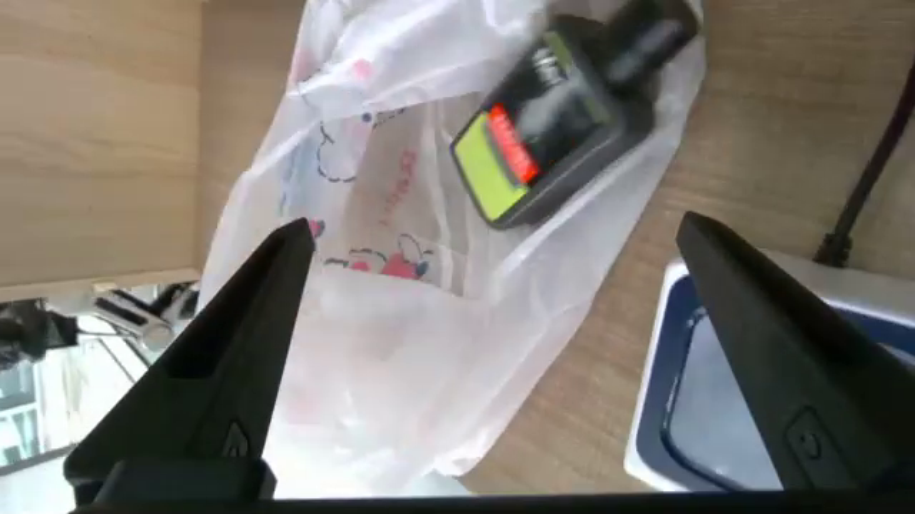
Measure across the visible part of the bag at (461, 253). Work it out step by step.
Actual size ≈ 21.1 cm
Opposite edges: (249, 169), (589, 305)
Size in the image = √((589 − 249)² + (305 − 169)²) = 366 px
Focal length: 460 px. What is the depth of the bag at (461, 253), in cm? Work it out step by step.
Distance from the camera = focal length × actual size / size in the image = 460 × 21.1 / 366 = 26.5 cm
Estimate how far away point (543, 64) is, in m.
0.218
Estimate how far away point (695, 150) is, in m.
0.215
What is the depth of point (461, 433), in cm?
24.7
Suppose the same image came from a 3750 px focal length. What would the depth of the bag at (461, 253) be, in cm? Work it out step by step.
Distance from the camera = focal length × actual size / size in the image = 3750 × 21.1 / 366 = 216.2 cm
